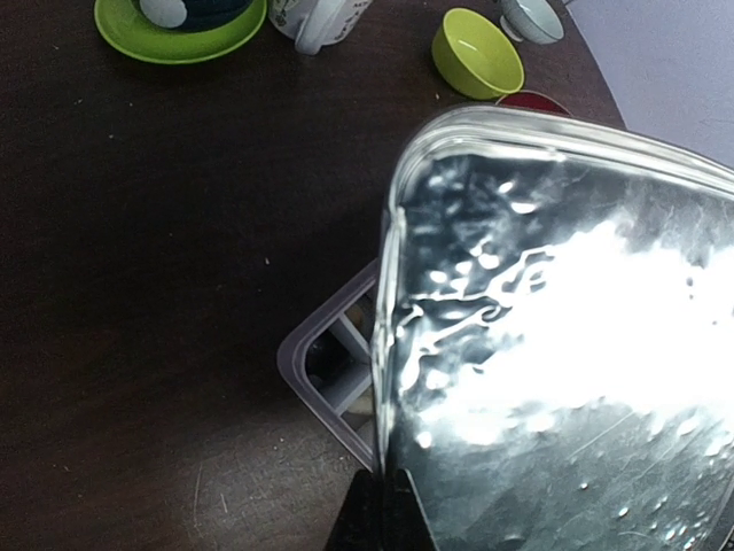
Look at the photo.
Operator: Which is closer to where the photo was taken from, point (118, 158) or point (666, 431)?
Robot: point (666, 431)
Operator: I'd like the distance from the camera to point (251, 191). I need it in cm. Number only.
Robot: 26.7
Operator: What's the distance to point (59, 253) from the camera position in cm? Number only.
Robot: 19.6
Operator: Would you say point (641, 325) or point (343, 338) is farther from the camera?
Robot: point (343, 338)
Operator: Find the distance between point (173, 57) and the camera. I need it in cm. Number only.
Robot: 23.1
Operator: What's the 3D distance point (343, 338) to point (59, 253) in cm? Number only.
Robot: 20.3
